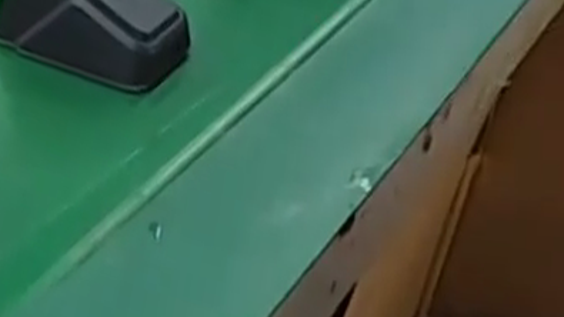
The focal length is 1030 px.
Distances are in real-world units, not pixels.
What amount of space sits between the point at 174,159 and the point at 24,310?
7.8cm

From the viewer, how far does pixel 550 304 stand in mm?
938

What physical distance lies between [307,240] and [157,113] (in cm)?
8.0

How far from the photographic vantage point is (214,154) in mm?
339

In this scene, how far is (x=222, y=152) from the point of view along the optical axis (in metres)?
0.342

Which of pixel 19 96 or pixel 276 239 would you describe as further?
pixel 19 96

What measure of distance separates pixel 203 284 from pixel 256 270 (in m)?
0.016

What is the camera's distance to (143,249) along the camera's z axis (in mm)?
299

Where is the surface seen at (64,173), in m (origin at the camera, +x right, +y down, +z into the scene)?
(-0.068, 0.005, 0.321)

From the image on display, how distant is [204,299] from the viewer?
0.288 m

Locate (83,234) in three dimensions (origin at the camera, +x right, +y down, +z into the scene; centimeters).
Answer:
(-5.8, 2.3, 30.1)

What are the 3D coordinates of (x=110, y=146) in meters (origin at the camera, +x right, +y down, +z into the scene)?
(-0.056, -0.004, 0.335)

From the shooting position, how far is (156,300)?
0.939 ft

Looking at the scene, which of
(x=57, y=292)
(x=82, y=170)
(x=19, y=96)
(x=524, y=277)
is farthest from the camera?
(x=524, y=277)

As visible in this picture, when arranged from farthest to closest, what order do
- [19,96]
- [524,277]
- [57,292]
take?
[524,277]
[19,96]
[57,292]

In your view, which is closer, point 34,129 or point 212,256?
point 212,256

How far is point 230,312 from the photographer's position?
285 millimetres

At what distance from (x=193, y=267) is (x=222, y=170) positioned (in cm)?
4.6

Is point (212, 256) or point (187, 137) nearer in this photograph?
point (212, 256)

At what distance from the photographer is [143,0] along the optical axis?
0.368m

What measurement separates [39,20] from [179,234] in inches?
4.35

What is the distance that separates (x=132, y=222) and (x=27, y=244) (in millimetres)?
31

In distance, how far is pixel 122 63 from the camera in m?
0.363
